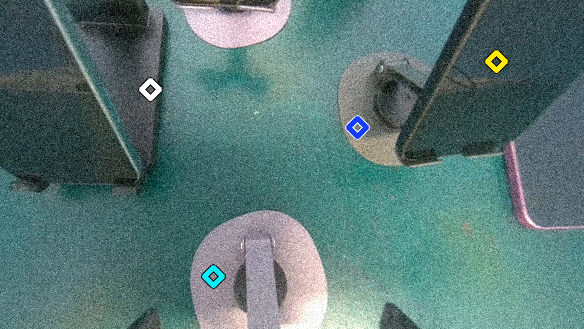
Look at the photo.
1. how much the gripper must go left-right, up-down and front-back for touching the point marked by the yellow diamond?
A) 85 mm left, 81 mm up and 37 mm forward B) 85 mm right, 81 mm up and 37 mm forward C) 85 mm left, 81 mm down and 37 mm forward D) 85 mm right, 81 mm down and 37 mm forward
B) 85 mm right, 81 mm up and 37 mm forward
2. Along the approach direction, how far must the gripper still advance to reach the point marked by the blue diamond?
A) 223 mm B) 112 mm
B) 112 mm
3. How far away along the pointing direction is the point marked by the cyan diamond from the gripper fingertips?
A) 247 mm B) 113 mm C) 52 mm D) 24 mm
C) 52 mm
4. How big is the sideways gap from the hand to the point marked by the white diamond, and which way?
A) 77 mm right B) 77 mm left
B) 77 mm left
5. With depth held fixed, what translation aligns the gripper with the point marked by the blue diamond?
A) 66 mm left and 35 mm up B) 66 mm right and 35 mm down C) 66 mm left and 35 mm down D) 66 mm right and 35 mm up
D) 66 mm right and 35 mm up
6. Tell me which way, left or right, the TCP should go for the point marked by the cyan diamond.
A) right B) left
B) left
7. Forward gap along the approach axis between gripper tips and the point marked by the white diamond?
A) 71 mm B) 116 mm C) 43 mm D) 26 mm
B) 116 mm
